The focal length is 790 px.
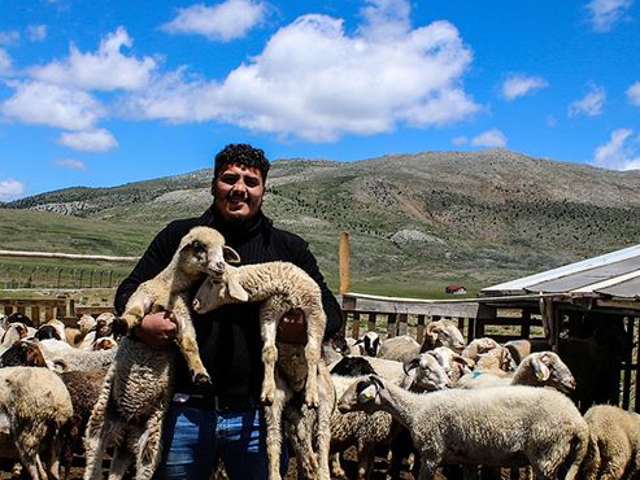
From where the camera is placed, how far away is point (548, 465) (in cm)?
721

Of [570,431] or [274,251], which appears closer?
[274,251]

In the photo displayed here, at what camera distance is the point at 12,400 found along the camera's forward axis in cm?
714

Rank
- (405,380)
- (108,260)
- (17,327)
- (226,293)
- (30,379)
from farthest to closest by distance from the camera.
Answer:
(108,260) → (17,327) → (405,380) → (30,379) → (226,293)

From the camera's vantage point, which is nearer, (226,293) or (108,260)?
(226,293)

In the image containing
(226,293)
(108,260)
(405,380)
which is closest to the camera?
(226,293)

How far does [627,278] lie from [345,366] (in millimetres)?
4543

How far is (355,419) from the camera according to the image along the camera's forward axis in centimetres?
850

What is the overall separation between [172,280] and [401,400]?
14.7 feet

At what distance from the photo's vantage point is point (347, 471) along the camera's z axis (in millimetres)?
10071

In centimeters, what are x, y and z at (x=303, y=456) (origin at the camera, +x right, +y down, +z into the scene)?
(-9, 109, 396)

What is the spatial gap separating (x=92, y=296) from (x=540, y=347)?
18439mm

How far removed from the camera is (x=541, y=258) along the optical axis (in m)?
75.6

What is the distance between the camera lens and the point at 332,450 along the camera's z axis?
348 inches

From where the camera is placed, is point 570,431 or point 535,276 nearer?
point 570,431

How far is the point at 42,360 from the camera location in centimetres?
860

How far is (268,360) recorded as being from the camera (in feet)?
11.8

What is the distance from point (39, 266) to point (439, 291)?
1052 inches

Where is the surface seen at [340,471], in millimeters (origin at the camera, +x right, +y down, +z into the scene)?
(246, 2810, 9571)

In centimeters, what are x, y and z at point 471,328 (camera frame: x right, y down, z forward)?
(302, 178, 1590)

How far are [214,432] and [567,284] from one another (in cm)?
985

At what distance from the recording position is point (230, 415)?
11.8 ft

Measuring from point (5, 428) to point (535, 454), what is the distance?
4.85 metres
